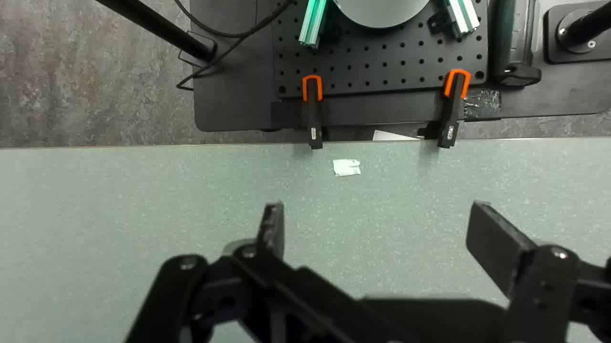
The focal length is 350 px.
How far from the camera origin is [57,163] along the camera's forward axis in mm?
637

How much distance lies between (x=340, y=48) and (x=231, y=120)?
21.1 centimetres

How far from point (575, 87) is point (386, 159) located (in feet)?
0.891

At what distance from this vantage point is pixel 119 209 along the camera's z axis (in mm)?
621

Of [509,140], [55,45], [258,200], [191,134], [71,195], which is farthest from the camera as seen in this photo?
[55,45]

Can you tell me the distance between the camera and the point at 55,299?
2.156ft

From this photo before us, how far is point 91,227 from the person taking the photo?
2.077 ft

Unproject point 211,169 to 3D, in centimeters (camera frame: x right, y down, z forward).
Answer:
(-16.0, -0.5, 58.6)

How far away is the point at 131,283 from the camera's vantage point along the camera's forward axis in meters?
0.626

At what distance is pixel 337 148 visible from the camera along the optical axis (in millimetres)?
544

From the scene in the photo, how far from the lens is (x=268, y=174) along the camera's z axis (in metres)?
0.568

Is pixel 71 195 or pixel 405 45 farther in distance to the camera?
pixel 71 195

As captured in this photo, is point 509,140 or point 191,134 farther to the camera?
point 191,134

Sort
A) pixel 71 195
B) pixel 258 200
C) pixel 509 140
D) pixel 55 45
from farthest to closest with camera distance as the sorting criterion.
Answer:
pixel 55 45, pixel 71 195, pixel 258 200, pixel 509 140

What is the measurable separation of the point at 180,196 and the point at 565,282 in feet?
1.906

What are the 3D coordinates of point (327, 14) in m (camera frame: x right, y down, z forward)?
(0.032, -0.241, 0.531)

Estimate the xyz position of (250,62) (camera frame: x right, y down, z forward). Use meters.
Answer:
(-0.092, -0.181, 0.571)

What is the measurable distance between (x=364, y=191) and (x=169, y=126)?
1.132 meters

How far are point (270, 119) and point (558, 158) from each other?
421 mm

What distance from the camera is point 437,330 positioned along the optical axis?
0.277 ft

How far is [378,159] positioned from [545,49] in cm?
27.2

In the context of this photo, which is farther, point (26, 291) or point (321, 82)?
point (26, 291)

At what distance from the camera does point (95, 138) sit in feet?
4.928
